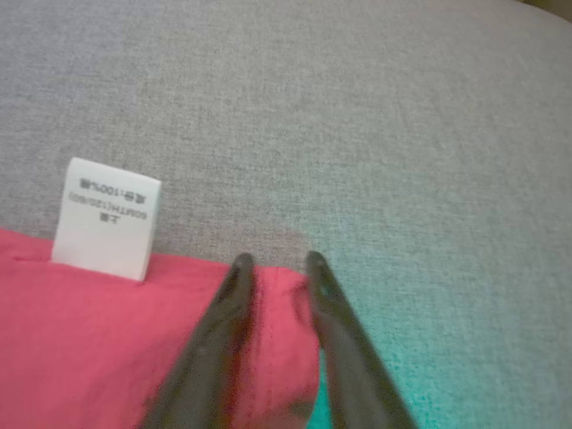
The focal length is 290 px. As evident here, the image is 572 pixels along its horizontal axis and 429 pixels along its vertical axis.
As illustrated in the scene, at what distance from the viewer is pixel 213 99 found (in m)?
0.133

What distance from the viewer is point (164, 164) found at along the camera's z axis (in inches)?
4.51

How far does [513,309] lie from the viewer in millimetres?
111

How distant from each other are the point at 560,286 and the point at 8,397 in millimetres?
192

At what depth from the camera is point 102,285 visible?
8.6 centimetres

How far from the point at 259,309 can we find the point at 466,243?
3.50 inches

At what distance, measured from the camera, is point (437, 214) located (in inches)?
4.87

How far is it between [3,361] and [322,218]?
10.7 cm

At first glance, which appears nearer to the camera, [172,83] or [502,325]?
[502,325]

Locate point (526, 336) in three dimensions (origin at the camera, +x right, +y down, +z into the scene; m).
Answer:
(0.090, 0.046, 0.107)

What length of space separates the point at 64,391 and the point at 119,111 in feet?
0.343

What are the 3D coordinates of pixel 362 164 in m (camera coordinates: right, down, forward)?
(0.033, -0.021, 0.129)

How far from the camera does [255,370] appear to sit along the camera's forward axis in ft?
0.261

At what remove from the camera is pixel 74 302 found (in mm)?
81

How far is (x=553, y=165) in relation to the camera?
150 millimetres

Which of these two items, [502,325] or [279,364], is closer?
[279,364]

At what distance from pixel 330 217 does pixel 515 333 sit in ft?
0.266

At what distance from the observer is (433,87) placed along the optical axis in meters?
0.161

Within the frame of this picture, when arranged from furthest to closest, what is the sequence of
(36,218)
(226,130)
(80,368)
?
(226,130) > (36,218) > (80,368)

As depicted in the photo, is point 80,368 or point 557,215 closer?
point 80,368

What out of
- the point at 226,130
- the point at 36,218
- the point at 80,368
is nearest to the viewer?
the point at 80,368

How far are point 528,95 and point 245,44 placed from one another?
162 mm

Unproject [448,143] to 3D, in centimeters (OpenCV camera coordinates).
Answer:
(7.6, -3.3, 14.3)
